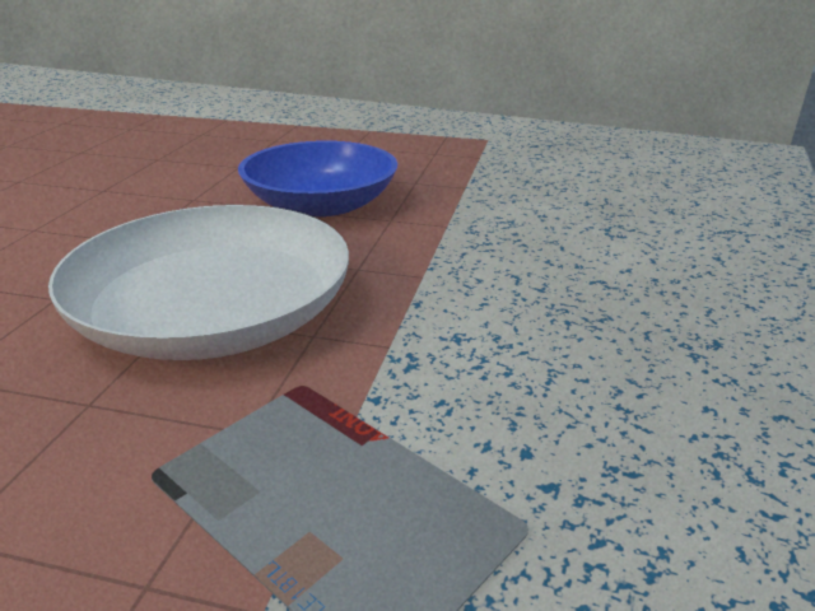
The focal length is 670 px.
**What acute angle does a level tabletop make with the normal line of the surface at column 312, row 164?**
Approximately 42 degrees

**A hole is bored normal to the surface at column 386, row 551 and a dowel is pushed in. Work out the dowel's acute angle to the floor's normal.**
Approximately 0 degrees

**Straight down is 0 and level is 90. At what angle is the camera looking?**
Approximately 59 degrees

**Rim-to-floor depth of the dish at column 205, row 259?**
Approximately 15 mm

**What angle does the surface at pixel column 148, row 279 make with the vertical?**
Approximately 90 degrees

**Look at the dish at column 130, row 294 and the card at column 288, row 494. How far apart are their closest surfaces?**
Approximately 19 mm

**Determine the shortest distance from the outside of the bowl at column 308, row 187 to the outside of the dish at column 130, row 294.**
Approximately 15 mm

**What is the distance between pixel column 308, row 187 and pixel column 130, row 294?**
Approximately 127 mm

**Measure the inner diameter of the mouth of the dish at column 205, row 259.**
Approximately 102 mm

